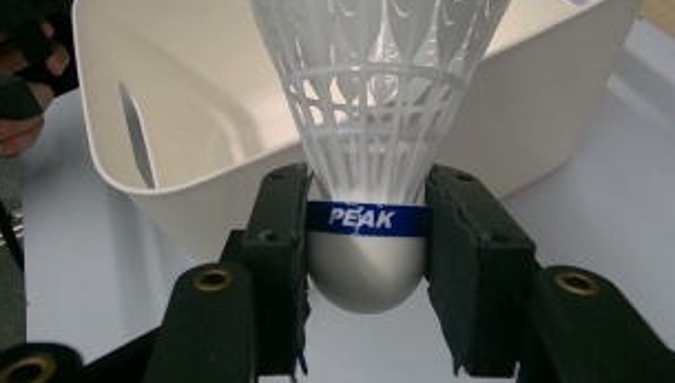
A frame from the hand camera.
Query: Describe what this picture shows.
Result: A dark two-jawed gripper holds a white plastic shuttlecock by its base, with an off-white container on a pale surface behind it.
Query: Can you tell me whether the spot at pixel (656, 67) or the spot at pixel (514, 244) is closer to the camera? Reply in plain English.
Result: The spot at pixel (514, 244), by the look of it.
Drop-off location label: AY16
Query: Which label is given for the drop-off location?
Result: The drop-off location label is AY16.
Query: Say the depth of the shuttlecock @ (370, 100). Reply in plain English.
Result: It's 7.4 cm away.
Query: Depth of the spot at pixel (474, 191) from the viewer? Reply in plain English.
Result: It's about 8.3 cm away.
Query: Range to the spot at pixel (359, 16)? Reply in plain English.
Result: Around 7.1 cm.
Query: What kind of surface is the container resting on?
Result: It is resting on a smooth, pale surface.
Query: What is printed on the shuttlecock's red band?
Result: The band is actually blue, and it has the word PEAK printed on it.
